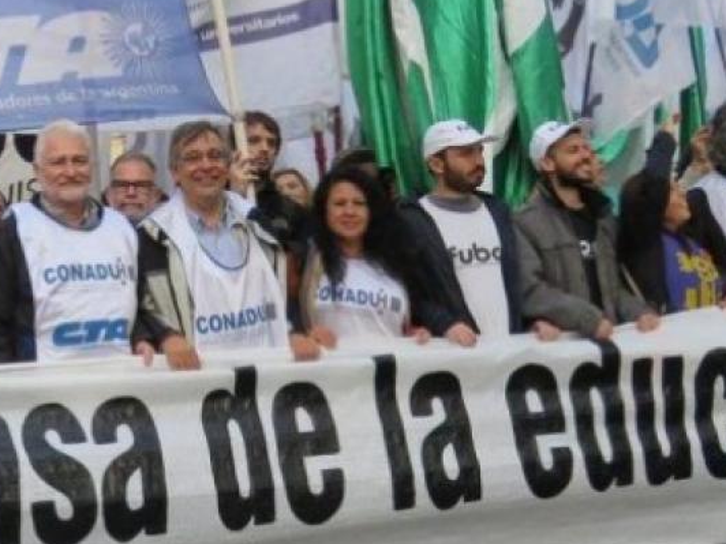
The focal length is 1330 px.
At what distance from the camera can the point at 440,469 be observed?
4.03 meters

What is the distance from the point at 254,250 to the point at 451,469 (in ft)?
2.87

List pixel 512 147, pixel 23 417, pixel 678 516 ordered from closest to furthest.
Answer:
pixel 23 417 → pixel 678 516 → pixel 512 147

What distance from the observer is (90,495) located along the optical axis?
3623 mm

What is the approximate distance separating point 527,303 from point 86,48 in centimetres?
165

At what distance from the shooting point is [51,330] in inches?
148

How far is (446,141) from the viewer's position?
14.2ft

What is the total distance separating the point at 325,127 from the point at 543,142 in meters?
3.75

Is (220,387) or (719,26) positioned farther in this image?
(719,26)

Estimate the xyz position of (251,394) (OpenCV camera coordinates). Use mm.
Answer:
(-323, 352, 3860)

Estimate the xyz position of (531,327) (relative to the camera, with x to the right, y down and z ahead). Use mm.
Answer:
(537, 176, 4437)

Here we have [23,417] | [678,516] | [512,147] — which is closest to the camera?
[23,417]

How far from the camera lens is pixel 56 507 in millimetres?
3581

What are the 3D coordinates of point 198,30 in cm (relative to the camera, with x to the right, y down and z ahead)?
(-81, -119, 648)

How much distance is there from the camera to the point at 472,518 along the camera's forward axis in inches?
160

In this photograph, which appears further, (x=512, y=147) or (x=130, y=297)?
(x=512, y=147)

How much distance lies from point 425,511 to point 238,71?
3.24 metres

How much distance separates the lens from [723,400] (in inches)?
175

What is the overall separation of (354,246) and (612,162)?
9.64 feet

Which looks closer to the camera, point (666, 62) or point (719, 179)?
point (719, 179)

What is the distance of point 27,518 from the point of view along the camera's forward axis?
3.55 metres

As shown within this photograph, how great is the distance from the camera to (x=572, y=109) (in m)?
6.75

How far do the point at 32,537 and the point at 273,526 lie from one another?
68 cm
